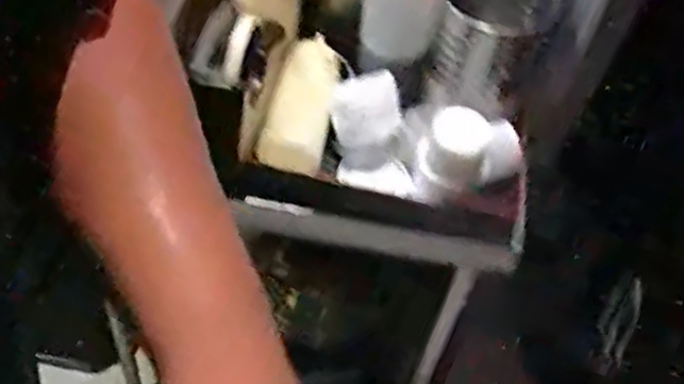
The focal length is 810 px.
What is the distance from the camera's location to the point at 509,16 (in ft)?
2.521

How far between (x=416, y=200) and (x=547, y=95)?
0.169 m

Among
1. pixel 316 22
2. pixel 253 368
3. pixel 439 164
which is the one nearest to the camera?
pixel 253 368

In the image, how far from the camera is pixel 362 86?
0.870 metres

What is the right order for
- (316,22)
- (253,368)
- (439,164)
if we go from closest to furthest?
1. (253,368)
2. (439,164)
3. (316,22)

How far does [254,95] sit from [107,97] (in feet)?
1.313

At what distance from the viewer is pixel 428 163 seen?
799mm

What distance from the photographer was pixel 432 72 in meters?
0.855

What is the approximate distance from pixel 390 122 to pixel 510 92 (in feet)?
0.421

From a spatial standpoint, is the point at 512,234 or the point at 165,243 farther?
the point at 512,234

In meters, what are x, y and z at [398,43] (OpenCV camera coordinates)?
(0.059, -0.155, 0.842)

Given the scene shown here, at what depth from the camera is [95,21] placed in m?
0.388

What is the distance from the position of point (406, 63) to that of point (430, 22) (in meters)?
0.072

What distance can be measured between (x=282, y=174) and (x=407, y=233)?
0.489 ft

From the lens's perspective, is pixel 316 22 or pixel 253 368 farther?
pixel 316 22

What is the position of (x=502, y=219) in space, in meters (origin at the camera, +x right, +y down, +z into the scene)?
(0.162, 0.028, 0.810)

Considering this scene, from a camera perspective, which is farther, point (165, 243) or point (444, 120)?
point (444, 120)

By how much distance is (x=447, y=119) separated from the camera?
801 millimetres

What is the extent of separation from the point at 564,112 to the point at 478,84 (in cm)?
9.3

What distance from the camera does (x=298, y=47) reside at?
901mm

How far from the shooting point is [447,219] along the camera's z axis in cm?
83.6

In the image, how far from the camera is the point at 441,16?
2.589 feet

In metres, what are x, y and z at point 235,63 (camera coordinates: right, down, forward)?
(-0.106, -0.128, 0.809)
